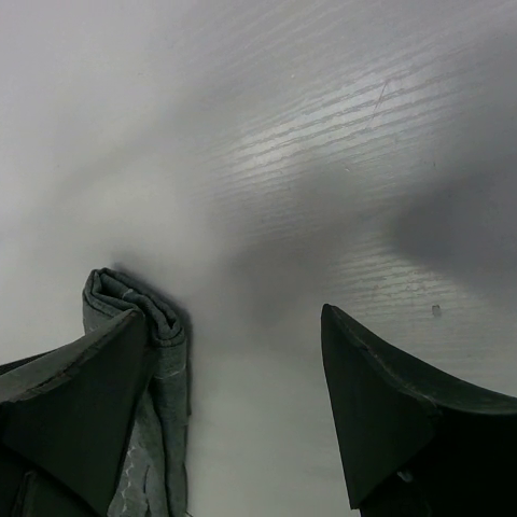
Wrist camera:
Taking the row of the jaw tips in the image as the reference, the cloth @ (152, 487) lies below it.
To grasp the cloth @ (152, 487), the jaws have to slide left.
